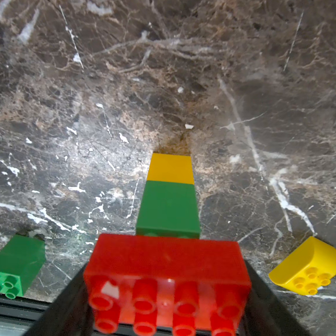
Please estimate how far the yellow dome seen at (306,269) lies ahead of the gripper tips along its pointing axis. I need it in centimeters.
Approx. 6cm.
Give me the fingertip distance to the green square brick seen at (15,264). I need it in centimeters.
18cm from the fingertips.
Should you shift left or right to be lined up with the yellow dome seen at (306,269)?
That's right.
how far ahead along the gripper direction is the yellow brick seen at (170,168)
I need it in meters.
That'd be 0.06m.
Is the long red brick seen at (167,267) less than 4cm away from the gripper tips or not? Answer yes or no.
yes
